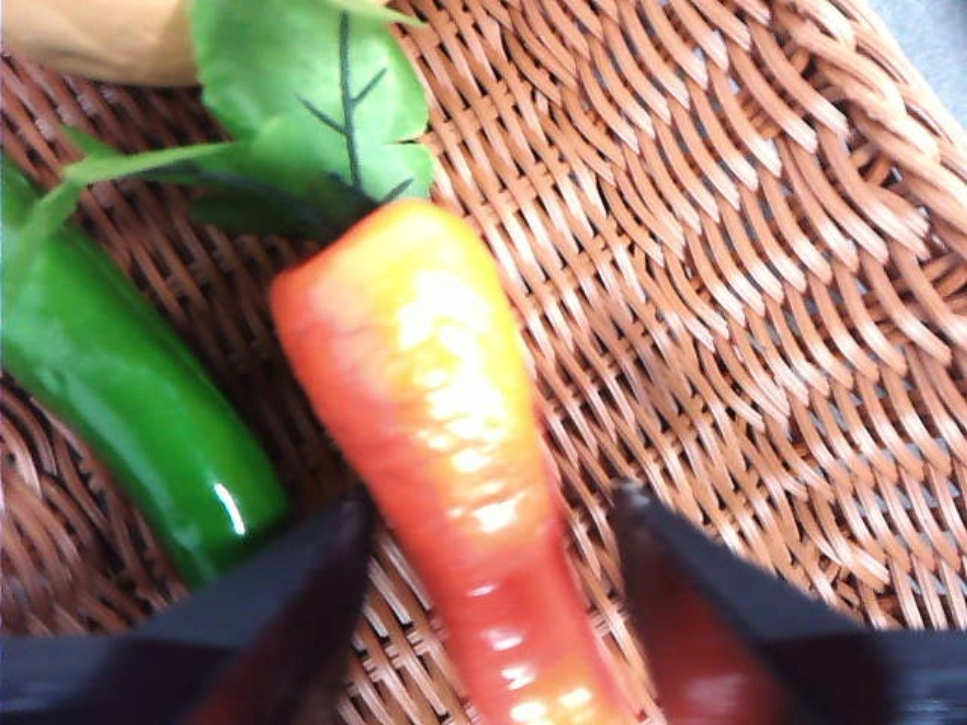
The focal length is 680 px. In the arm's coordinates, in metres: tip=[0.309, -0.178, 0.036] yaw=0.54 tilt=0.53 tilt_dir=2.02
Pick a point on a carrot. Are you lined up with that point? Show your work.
Carrot: pixel (446, 438)
Going straight down, the gripper lands at: (494, 502)
Error right in the picture: about -0.009 m
Error up in the picture: about 0.011 m
Picture right, in the arm's axes = (cos(yaw), sin(yaw)) = (cos(0.54), sin(0.54)) = (0.858, 0.514)
Picture up, in the arm's axes = (-sin(yaw), cos(yaw)) = (-0.514, 0.858)
Move = error right * picture right + error up * picture up = -0.009 * (0.858, 0.514) + 0.011 * (-0.514, 0.858) = (-0.013, 0.005) m
New position = tip + move = (0.309, -0.178) + (-0.013, 0.005) = (0.296, -0.173) m
Length of the move = sqrt((-0.013)^2 + 0.005^2) = 0.014 m
Lined up (within 0.02 m)? 0.014 < 0.02, so yes
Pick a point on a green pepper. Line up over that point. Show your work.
Green pepper: pixel (138, 410)
Going straight down, the gripper lands at: (494, 502)
Error right in the picture: about -0.062 m
Error up in the picture: about 0.016 m
Picture right, in the arm's axes = (cos(yaw), sin(yaw)) = (cos(0.54), sin(0.54)) = (0.858, 0.514)
Picture up, in the arm's axes = (-sin(yaw), cos(yaw)) = (-0.514, 0.858)
Move = error right * picture right + error up * picture up = -0.062 * (0.858, 0.514) + 0.016 * (-0.514, 0.858) = (-0.061, -0.018) m
New position = tip + move = (0.309, -0.178) + (-0.061, -0.018) = (0.248, -0.196) m
Length of the move = sqrt((-0.061)^2 + (-0.018)^2) = 0.064 m
Already lined up (within 0.02 m)? 0.064 >= 0.02, so no
